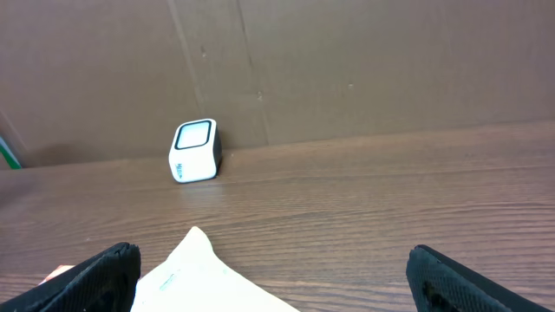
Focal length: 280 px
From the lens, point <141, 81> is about 66.0 centimeters away.
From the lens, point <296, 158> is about 57.9 centimeters away.
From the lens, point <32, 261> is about 42.5 centimeters away.
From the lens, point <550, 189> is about 36.5 centimeters away.
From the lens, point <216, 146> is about 58.2 centimeters away.
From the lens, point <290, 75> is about 58.9 centimeters away.
